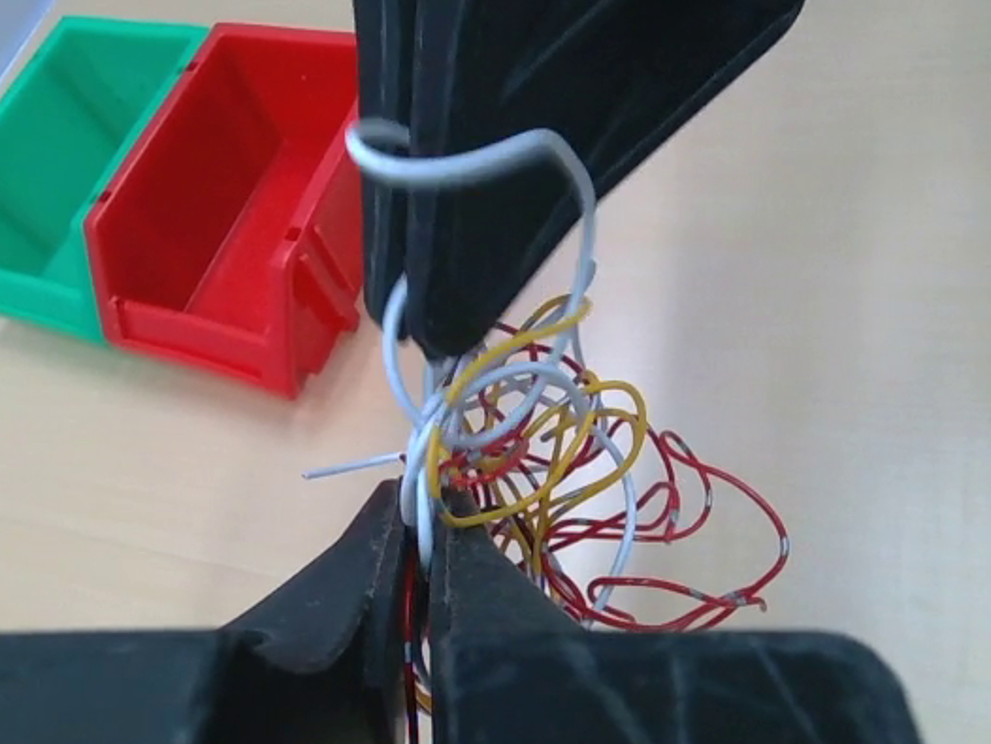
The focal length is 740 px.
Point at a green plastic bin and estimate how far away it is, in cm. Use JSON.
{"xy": [17, 191], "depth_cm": 43.2}
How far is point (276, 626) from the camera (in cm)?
7.7
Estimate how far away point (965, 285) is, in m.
0.31
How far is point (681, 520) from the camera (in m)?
0.30
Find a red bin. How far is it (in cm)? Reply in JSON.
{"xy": [227, 226], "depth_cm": 42.9}
